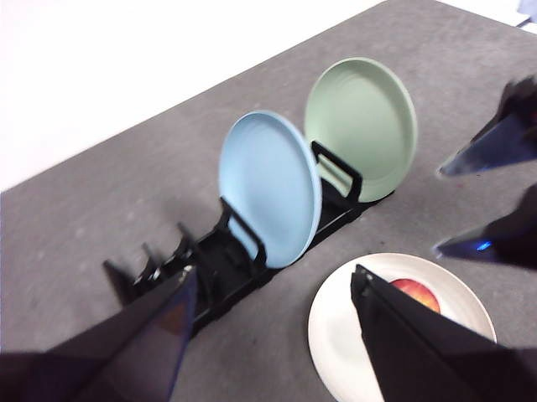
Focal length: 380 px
**Question:** how far forward must the claw go to be level with the rack at (x=219, y=268)
Measure in m.
**Answer:** 0.351 m

**Question:** You're trying to reach the rack at (x=219, y=268). Move left or right?
**Answer:** left

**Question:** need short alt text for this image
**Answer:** Wrist-camera view of plates in a black rack beside a white plate with a red item on it.

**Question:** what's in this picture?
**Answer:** A black rack holding a light blue plate and a pale green plate on a dark grey surface, next to a white plate with a red, apple-like item on it, with dark gripper parts in the foreground.

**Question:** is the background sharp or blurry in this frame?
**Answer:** a bit soft and blurry

